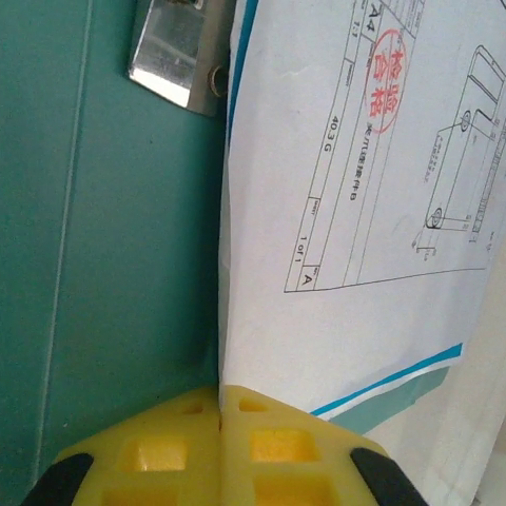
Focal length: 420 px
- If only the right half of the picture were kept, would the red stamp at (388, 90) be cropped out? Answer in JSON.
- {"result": "no"}
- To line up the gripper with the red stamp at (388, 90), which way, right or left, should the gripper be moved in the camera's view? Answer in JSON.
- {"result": "right"}
